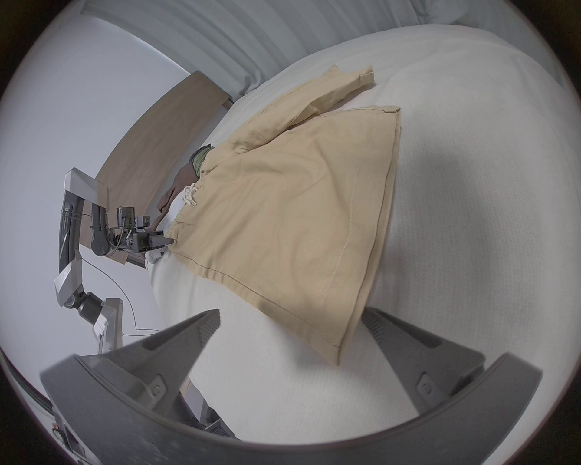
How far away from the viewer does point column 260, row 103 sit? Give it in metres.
0.496 metres
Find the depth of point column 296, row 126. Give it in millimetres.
204 millimetres
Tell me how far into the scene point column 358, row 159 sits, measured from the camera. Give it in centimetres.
12.0 centimetres
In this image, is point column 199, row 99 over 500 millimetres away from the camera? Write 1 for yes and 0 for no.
1
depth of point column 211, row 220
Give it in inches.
9.0 inches
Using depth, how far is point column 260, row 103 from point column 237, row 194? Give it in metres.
0.539 metres
